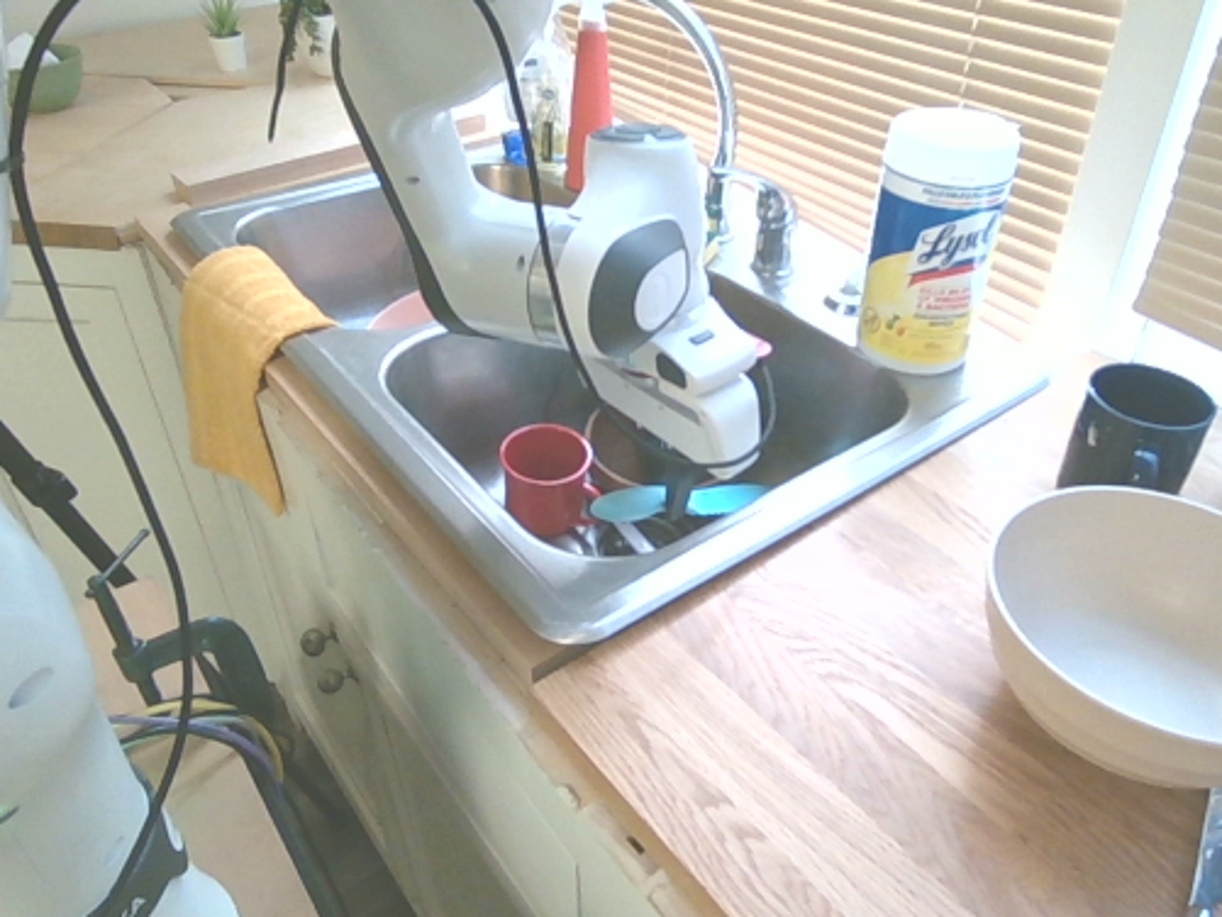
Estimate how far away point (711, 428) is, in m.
0.73
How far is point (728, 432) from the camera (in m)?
0.71
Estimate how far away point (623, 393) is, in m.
0.82
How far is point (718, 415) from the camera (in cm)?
70.4
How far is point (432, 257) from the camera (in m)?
0.64
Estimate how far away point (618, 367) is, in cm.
80.8
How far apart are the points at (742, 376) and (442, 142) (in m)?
0.27
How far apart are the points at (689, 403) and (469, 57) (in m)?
0.36
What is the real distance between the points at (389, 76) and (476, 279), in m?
0.18
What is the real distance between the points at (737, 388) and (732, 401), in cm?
1.1
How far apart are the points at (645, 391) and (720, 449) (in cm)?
9.2
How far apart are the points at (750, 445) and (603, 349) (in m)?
0.16
